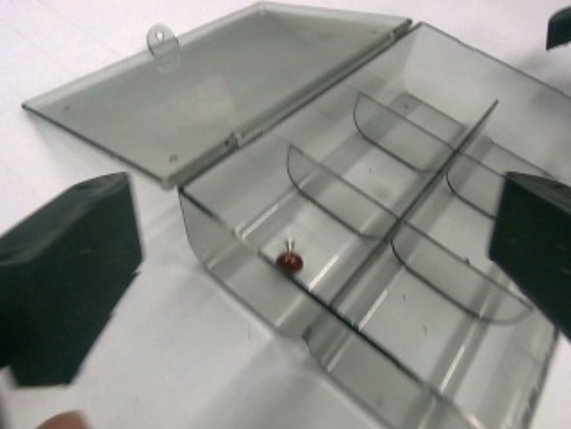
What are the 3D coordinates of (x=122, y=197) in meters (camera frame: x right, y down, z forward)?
(-0.033, -0.003, 0.079)

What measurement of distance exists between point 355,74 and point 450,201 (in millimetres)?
82

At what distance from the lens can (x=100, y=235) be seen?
7.3 cm

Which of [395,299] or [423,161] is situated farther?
[423,161]

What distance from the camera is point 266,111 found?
0.16 meters

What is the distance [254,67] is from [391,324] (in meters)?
0.18

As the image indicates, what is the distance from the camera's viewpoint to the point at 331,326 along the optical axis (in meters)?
0.12

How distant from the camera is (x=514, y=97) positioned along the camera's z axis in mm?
211

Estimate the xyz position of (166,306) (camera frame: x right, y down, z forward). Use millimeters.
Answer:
(-46, 36, 152)

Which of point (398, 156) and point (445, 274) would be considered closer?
point (445, 274)

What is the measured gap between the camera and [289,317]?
0.14 m

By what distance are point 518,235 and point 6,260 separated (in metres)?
0.09

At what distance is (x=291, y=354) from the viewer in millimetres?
147

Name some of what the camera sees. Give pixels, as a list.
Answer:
- small red-brown bead [289, 261]

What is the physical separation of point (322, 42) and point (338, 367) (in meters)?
0.23

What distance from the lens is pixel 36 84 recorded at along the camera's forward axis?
217 mm

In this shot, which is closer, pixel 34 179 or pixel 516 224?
pixel 516 224

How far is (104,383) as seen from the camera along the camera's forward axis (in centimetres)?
13.4
